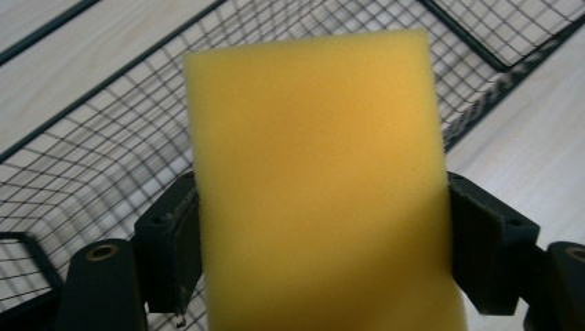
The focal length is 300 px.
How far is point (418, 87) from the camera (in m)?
0.079
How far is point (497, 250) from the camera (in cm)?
6.7
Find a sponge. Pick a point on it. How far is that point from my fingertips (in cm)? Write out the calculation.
Where the fingertips would meet: pixel (318, 185), depth ~ 11.4 cm
Sponge: pixel (313, 179), depth ~ 7.7 cm
Forward = object depth - fingertip depth = 7.7 - 11.4 = -3.7 cm
Right of the fingertips ~ -0.4 cm
Down from the fingertips ~ -0.4 cm
Straight-line distance = sqrt(forward**2 + right**2 + down**2) = sqrt((-3.7)**2 + (-0.4)**2 + (-0.4)**2) = 3.7 cm
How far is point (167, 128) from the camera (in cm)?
23.4
